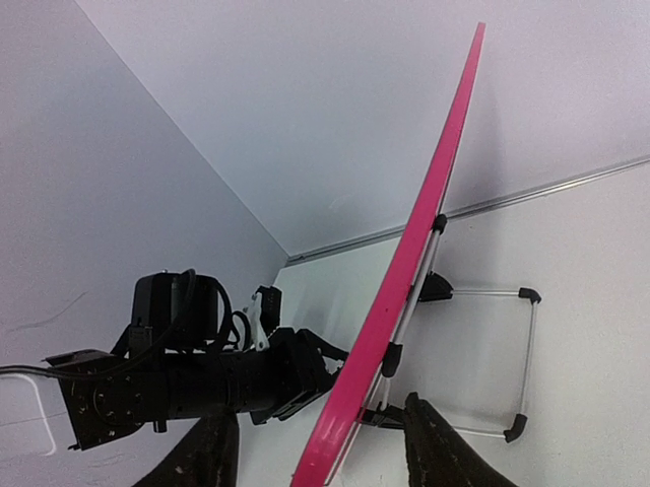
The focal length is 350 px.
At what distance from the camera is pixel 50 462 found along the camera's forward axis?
0.275 m

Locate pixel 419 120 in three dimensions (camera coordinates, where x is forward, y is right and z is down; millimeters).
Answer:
(433, 137, -166)

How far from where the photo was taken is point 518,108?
37.0 centimetres

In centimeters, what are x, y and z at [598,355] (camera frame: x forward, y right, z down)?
(22.6, 24.6, 9.7)

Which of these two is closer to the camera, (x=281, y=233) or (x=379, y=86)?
(x=379, y=86)

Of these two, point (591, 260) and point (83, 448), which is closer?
point (83, 448)

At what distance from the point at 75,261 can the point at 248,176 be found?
326 mm

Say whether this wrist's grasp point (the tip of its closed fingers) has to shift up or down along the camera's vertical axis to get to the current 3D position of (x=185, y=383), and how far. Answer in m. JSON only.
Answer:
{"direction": "down", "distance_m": 0.050}

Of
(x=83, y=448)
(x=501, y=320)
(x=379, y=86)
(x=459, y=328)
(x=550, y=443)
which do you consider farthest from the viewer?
(x=379, y=86)

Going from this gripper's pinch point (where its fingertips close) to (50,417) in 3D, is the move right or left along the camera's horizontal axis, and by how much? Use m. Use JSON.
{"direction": "left", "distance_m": 0.163}

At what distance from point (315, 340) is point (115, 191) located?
14.21 inches

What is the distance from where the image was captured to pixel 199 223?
0.566 meters

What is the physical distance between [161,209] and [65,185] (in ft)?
0.528

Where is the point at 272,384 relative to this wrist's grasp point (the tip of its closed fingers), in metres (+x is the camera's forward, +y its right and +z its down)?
(0.195, -0.041, 0.071)

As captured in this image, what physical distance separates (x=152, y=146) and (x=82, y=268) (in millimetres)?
236

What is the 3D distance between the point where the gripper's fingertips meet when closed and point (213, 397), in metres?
0.186

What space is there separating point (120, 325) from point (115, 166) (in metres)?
0.233

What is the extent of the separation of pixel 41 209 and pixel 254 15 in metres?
0.378

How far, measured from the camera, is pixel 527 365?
26.7 centimetres

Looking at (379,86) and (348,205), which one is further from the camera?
(348,205)

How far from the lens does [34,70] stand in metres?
0.354

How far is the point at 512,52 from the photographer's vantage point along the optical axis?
1.068ft

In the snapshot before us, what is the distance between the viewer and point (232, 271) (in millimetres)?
596

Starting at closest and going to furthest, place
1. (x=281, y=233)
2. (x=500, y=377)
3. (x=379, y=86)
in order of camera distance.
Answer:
(x=500, y=377) < (x=379, y=86) < (x=281, y=233)

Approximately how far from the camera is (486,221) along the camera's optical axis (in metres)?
0.431

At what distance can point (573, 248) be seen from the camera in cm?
31.7

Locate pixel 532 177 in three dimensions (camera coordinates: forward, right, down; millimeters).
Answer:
(425, 305, -96)
